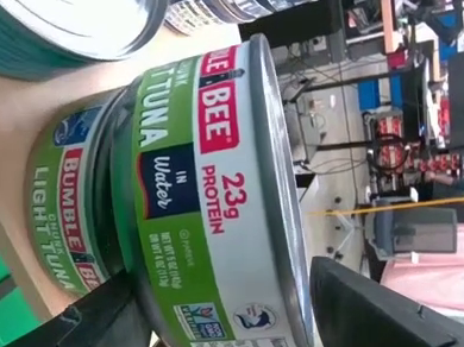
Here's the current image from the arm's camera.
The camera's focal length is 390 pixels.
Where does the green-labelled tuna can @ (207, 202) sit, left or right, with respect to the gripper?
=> Confirmed: left.
